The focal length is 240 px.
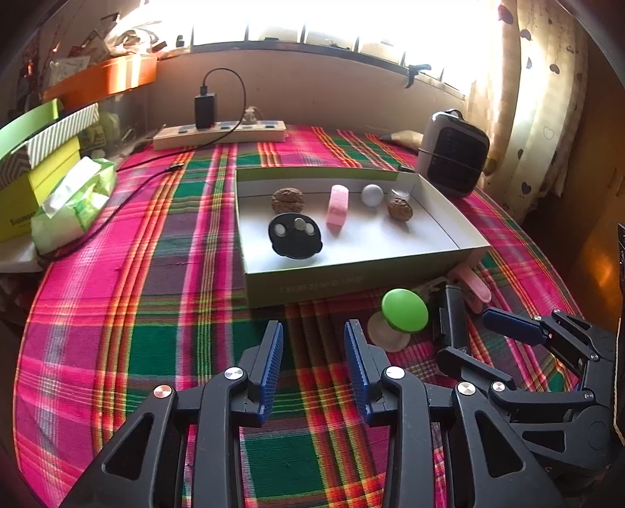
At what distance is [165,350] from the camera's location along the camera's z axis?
0.129 metres

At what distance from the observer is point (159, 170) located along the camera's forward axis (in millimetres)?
285

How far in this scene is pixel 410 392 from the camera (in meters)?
0.066

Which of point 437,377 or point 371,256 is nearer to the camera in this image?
point 437,377

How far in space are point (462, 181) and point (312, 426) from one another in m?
0.399

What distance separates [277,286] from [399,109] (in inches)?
26.02

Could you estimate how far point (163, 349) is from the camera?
12.9cm

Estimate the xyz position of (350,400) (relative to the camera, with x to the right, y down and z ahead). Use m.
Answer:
(0.023, 0.080, 0.127)

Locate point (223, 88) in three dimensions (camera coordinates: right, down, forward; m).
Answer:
(-0.218, -0.434, 0.442)

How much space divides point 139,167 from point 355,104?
21.11 inches

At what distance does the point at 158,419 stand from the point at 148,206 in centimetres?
25.1

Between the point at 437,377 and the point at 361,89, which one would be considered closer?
the point at 437,377

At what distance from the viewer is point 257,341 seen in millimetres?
147

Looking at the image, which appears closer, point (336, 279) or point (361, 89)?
point (336, 279)

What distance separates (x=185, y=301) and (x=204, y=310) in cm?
1.8

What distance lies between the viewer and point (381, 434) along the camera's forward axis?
0.370 ft

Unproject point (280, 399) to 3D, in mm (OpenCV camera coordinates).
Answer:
(-18, 77, 123)

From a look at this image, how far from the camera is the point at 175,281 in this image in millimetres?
167

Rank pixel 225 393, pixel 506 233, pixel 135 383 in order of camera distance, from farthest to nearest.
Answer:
pixel 506 233, pixel 135 383, pixel 225 393

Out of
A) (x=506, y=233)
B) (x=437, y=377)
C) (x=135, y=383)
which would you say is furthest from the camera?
(x=506, y=233)

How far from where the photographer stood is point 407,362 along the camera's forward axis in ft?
0.488

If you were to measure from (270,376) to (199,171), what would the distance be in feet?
0.996

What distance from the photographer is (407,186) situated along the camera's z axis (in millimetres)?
303
